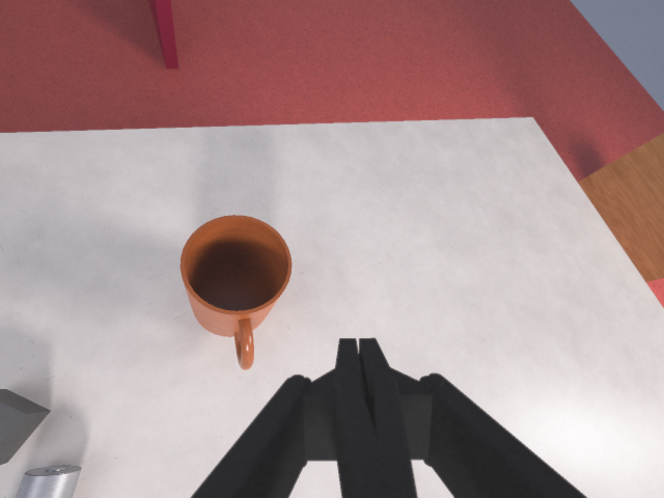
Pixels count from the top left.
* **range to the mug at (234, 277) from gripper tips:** 246 mm
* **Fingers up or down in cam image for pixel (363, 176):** up
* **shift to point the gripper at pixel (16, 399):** left 252 mm, down 91 mm
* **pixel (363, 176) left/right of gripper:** right
